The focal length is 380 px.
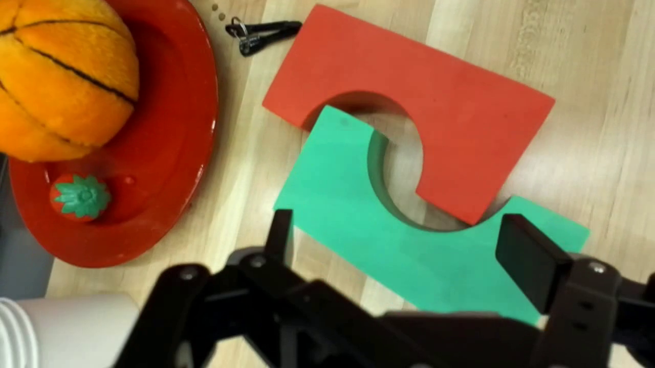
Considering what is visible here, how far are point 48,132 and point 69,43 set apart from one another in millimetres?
65

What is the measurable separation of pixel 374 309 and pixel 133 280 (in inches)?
8.67

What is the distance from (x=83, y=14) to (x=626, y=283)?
0.34 m

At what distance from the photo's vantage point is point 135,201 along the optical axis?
0.33 meters

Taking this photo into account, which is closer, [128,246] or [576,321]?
[576,321]

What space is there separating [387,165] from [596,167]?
115 millimetres

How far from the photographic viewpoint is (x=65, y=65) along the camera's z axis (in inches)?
10.20

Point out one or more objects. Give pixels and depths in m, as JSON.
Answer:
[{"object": "red plate", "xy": [154, 220], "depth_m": 0.303}, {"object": "orange plush ball", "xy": [66, 76], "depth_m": 0.260}, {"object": "green arch-shaped block", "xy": [353, 209], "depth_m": 0.213}]

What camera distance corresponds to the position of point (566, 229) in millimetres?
174

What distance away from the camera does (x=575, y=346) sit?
0.248 feet

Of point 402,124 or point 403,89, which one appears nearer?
point 403,89

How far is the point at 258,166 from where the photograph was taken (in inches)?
11.45

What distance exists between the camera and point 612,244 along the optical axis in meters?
0.20

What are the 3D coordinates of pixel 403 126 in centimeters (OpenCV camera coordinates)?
(5.0, -3.8, 24.7)

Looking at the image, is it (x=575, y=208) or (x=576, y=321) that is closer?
(x=576, y=321)

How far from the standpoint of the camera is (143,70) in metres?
0.34

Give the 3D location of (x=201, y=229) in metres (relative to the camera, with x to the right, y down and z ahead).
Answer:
(-0.104, 0.037, 0.307)

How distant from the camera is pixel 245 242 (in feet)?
0.95
